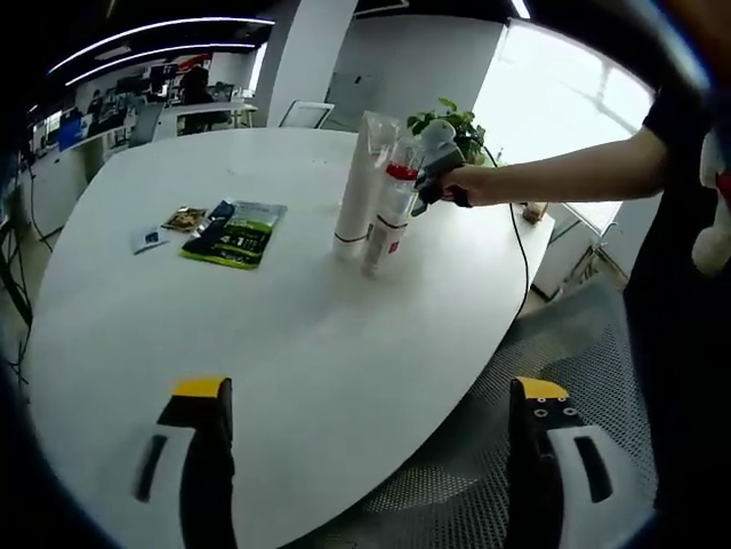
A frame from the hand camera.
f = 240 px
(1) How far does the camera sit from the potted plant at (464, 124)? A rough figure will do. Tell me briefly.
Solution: In this image, the depth of the potted plant at (464, 124) is roughly 86 centimeters.
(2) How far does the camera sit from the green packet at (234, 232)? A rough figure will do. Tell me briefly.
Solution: In this image, the depth of the green packet at (234, 232) is roughly 30 centimeters.
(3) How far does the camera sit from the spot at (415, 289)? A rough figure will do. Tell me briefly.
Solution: In this image, the depth of the spot at (415, 289) is roughly 32 centimeters.
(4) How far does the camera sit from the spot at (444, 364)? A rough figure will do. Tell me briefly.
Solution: In this image, the depth of the spot at (444, 364) is roughly 24 centimeters.
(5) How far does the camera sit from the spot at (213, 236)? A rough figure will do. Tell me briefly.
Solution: In this image, the depth of the spot at (213, 236) is roughly 28 centimeters.
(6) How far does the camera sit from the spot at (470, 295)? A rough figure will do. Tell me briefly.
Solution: In this image, the depth of the spot at (470, 295) is roughly 34 centimeters.
